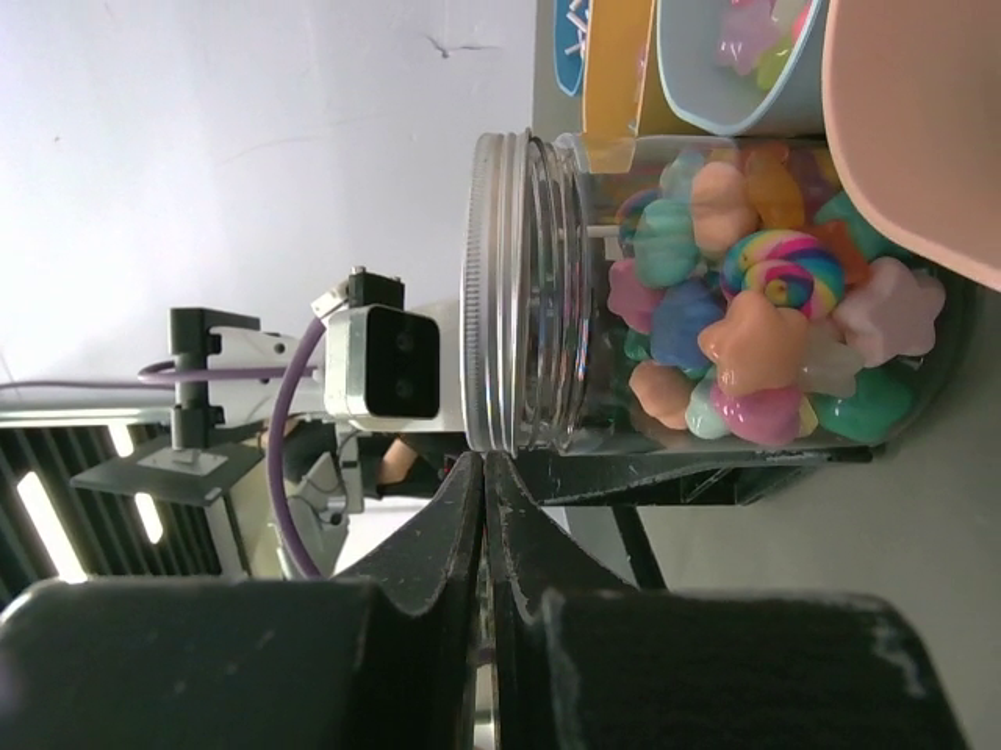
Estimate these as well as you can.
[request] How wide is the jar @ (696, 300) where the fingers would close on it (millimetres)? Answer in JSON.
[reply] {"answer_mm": 81}
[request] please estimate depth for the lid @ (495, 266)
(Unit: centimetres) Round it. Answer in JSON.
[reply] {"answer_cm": 15}
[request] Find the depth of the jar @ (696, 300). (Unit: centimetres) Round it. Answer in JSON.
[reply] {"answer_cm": 15}
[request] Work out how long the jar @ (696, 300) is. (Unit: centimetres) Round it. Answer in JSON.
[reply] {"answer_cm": 12}
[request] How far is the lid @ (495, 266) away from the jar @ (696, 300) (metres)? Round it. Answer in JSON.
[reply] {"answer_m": 0.05}
